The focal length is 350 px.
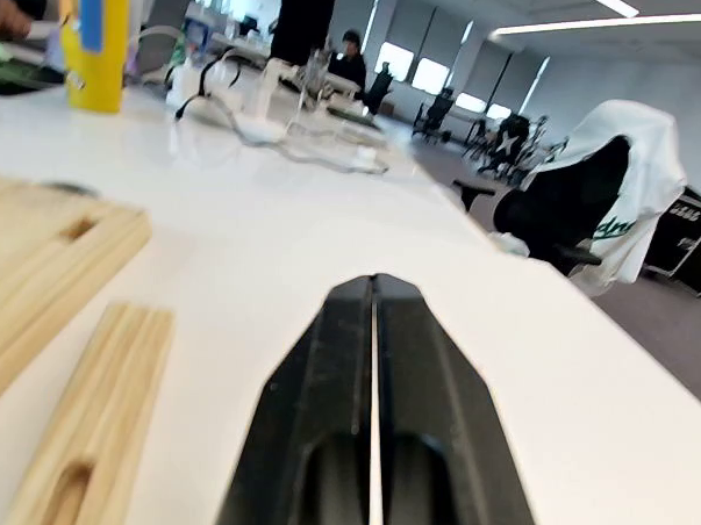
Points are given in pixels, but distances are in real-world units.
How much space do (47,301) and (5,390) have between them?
4.8 centimetres

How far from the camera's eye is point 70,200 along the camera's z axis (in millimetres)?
287

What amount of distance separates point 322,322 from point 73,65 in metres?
0.668

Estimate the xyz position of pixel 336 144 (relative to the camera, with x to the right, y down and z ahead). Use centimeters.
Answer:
(-3.5, -30.2, 91.5)

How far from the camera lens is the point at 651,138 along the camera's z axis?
1.160m

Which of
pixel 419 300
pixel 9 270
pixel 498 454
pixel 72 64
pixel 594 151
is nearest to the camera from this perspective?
pixel 498 454

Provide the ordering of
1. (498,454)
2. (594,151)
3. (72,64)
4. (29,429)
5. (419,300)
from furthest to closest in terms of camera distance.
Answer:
1. (594,151)
2. (72,64)
3. (29,429)
4. (419,300)
5. (498,454)

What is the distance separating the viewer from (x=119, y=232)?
27.0 cm

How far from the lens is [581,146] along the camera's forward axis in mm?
1377

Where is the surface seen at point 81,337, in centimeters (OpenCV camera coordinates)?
(-15.7, 4.4, 21.0)

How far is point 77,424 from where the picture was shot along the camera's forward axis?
0.145 metres

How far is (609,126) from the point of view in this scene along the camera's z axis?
1.287 meters

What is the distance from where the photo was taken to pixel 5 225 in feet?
0.774

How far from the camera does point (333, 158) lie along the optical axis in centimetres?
78.2

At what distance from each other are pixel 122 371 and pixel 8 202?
185 mm

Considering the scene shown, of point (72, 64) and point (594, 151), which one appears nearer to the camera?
point (72, 64)

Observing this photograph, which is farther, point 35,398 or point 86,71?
point 86,71

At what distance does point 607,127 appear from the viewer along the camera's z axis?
129.5 centimetres

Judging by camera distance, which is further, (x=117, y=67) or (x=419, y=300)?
(x=117, y=67)

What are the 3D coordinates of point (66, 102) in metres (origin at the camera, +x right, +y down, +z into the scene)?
(-0.434, -0.244, 0.558)

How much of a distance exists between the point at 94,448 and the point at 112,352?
0.182ft

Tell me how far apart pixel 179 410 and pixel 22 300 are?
0.336 feet

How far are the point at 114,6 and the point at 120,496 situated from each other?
24.42 inches
